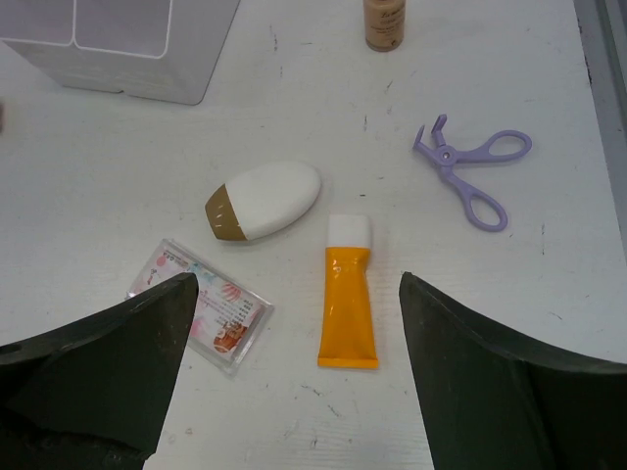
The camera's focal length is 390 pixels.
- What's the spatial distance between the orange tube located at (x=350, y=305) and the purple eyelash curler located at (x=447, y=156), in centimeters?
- About 14.4 cm, straight-line.
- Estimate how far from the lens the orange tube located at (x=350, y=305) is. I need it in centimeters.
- 28.4 cm.
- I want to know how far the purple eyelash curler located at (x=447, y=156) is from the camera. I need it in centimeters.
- 31.0 cm, roughly.
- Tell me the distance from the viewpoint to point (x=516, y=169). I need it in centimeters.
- 30.9 cm, roughly.
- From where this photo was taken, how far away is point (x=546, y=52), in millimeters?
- Somewhere near 332 mm.
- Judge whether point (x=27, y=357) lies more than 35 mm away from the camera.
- Yep
